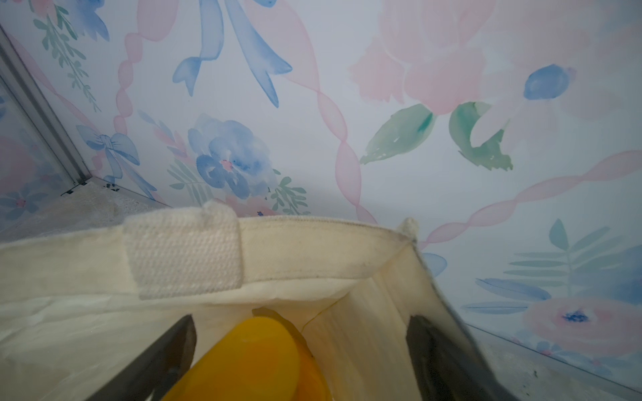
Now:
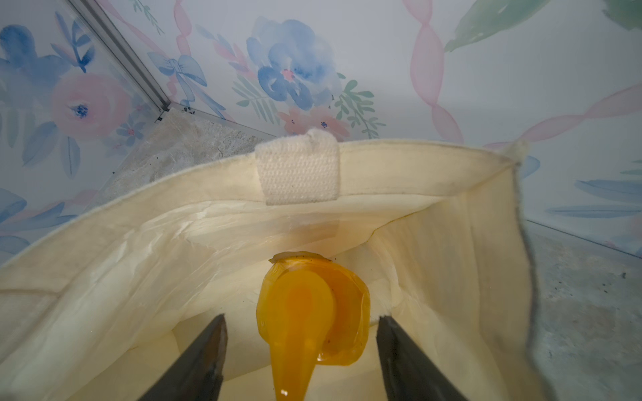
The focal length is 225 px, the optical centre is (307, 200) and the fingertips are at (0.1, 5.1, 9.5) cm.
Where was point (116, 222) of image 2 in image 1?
out of view
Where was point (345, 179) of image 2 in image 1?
[250, 262]
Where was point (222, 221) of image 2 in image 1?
[79, 325]
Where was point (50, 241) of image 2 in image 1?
out of view
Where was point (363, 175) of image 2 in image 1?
[271, 257]
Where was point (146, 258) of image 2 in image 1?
out of view
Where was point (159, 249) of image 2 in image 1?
out of view
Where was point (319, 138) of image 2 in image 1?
[214, 211]
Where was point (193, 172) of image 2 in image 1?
[8, 251]
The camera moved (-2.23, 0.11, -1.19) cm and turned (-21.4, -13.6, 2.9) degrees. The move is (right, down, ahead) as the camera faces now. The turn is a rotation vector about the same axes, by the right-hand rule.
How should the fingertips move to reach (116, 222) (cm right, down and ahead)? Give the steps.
Match in image 1: out of view, so can't triangulate
Depth ≈ 11.9 cm
Right of the camera = (x − centre x) × depth ÷ focal length = (116 − 307) × 11.9 ÷ 225 = -10.1 cm
Down from the camera = (y − centre y) × depth ÷ focal length = (222 − 200) × 11.9 ÷ 225 = 1.2 cm
Offset = (right, down, depth) − fingertips = (-10.1, 1.2, 11.9) − (0.1, 5.1, 9.5) = (-10.2, -3.9, 2.4) cm
Is that point where the fingertips would close? no
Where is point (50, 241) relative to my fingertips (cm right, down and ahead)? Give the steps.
Match in image 1: out of view, so can't triangulate
Depth ≈ 10.8 cm
Right of the camera ≈ -12.4 cm
Down from the camera ≈ 1.8 cm
Offset = (right, down, depth) − fingertips = (-12.4, 1.8, 10.8) − (0.1, 5.1, 9.5) = (-12.5, -3.3, 1.3) cm
Is that point where the fingertips would close? no
